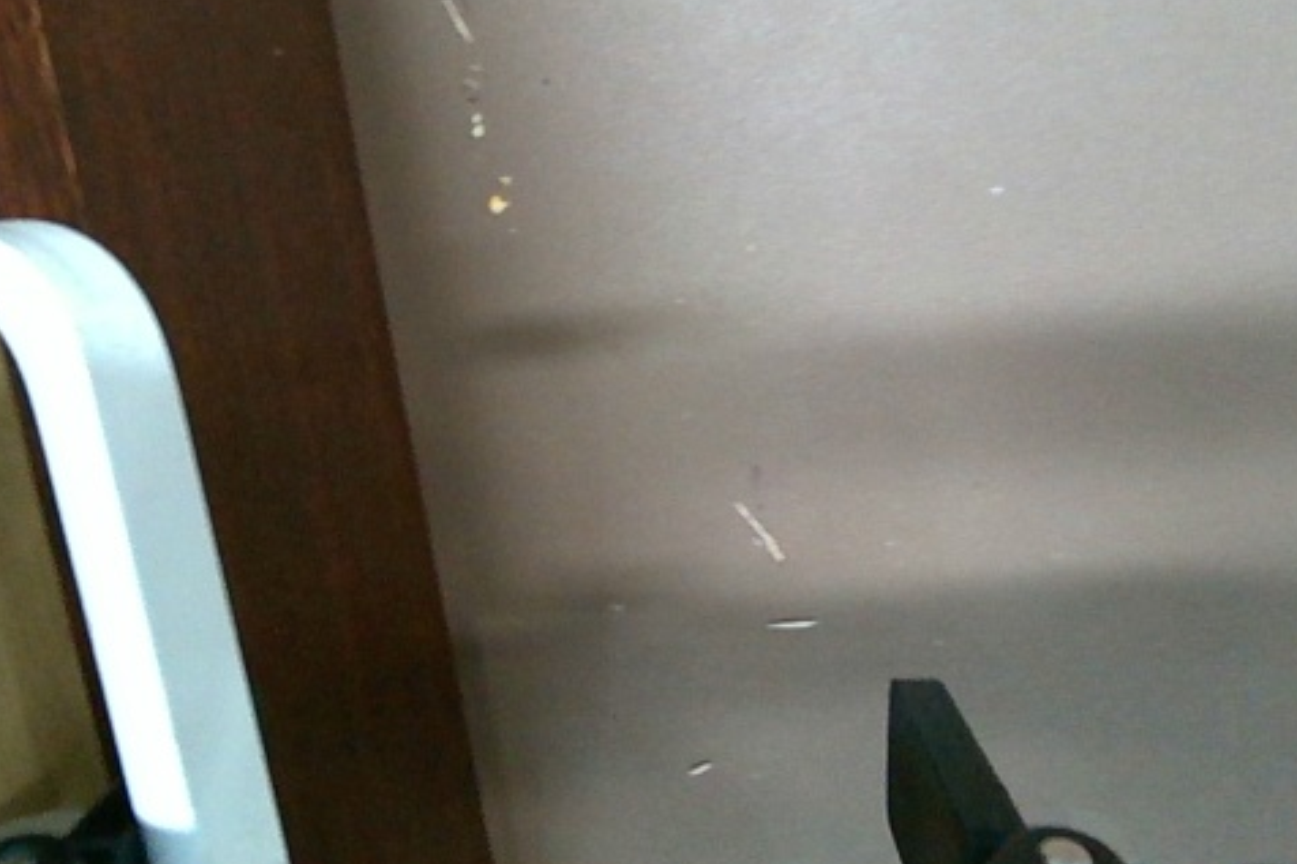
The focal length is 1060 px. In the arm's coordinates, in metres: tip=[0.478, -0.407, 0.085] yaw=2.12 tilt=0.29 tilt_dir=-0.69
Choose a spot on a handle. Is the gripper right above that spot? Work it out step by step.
Handle: at (94, 511)
Going straight down, the gripper lands at: (711, 494)
Error right in the picture ≈ -0.031 m
Error up in the picture ≈ 0.052 m
Picture right, in the arm's axes = (cos(yaw), sin(yaw)) = (cos(2.12), sin(2.12)) = (-0.522, 0.853)
Picture up, in the arm's axes = (-sin(yaw), cos(yaw)) = (-0.853, -0.522)
Move = error right × picture right + error up × picture up = -0.031 × (-0.522, 0.853) + 0.052 × (-0.853, -0.522) = (-0.028, -0.054) m
New position = tip + move = (0.478, -0.407) + (-0.028, -0.054) = (0.450, -0.461) m
Distance to move = √((-0.028)² + (-0.054)²) = 0.061 m
Lined up (within 0.02 m)? 0.061 ≥ 0.02, so no
